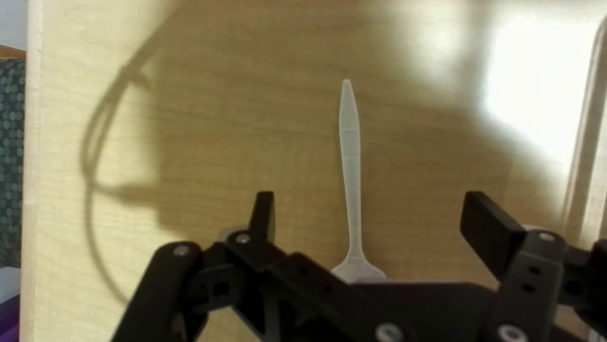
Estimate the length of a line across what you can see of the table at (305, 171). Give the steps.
Actual size ~ 32.9 cm
Endpoints: (24, 171), (569, 171)
Size in pixels = 569 - 24 = 545 px
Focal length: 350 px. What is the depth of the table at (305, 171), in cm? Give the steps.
Depth = focal length * actual size / size in pixels = 350 * 32.9 / 545 = 21.1 cm
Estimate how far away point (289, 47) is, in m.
0.195
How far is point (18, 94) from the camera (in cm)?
59.9
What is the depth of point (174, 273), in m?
0.096
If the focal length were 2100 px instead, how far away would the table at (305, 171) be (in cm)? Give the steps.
Depth = focal length * actual size / size in pixels = 2100 * 32.9 / 545 = 126.8 cm
